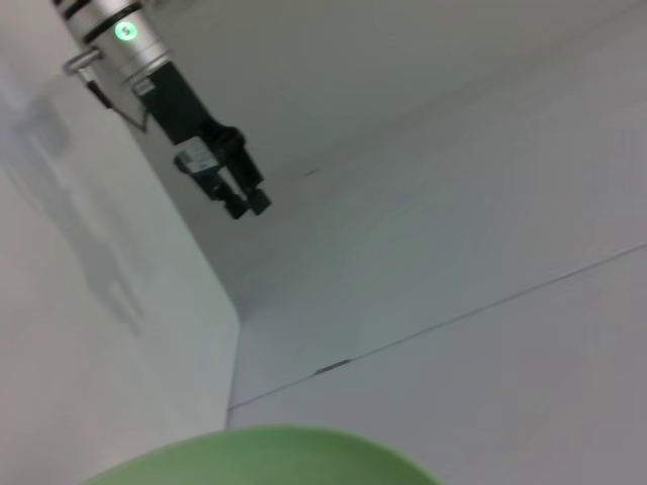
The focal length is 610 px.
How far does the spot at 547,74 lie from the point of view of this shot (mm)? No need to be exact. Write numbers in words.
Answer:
One thousand three hundred thirty-two millimetres
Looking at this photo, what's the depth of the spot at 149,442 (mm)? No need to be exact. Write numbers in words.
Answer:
Six hundred nine millimetres
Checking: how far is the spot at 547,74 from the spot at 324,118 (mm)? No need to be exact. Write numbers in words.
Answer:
Five hundred twenty-eight millimetres
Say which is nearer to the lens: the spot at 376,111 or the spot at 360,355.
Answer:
The spot at 360,355
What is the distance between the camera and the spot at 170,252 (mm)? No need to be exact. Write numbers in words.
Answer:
Eight hundred sixty-six millimetres
